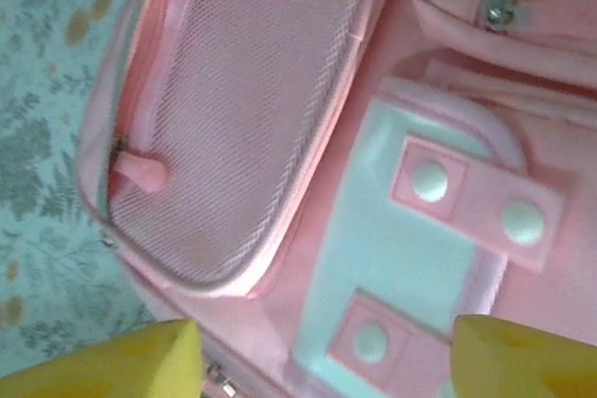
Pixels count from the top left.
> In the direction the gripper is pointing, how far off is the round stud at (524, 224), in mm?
70 millimeters
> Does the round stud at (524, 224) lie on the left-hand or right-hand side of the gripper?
Right
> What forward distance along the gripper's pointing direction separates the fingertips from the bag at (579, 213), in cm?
6.9 centimeters
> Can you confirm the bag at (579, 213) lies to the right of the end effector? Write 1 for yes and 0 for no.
1
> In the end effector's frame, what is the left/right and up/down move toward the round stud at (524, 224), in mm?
64 millimeters right, then 24 millimeters down
